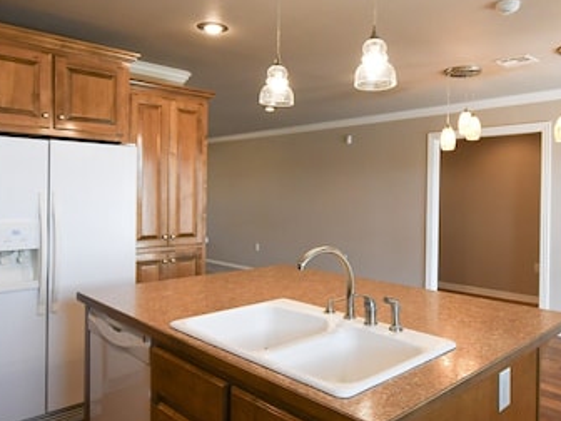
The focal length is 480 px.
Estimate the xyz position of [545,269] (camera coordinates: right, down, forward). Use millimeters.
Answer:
(2618, 582, 4507)

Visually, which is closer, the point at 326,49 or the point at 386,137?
the point at 326,49

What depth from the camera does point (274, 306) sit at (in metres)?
1.98

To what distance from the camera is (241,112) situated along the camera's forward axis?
6143 mm

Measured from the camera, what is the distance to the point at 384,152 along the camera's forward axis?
590 cm

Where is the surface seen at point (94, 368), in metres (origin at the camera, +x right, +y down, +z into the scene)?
(-0.80, 0.68, 2.19)

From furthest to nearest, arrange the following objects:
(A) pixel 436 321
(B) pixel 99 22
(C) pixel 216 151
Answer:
(C) pixel 216 151, (B) pixel 99 22, (A) pixel 436 321

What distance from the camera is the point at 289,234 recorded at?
7.19 meters

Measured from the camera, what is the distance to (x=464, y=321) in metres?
1.74

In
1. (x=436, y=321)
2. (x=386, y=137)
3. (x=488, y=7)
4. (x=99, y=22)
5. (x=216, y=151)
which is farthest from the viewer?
(x=216, y=151)

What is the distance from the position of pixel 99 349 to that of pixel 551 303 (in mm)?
4140

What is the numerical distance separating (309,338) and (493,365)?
1.89 ft

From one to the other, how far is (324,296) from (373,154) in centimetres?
412

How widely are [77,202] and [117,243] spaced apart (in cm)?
34

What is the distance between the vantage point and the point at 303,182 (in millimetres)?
6960

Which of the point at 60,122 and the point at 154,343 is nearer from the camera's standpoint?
the point at 154,343

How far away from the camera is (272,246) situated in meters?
7.48

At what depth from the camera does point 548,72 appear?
12.1 ft

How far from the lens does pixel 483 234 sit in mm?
6543

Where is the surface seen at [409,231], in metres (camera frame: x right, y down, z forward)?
(1.58, 0.25, 5.66)

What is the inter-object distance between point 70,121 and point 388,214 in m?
3.98

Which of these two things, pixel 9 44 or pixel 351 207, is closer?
pixel 9 44

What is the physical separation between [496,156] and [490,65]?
3126mm
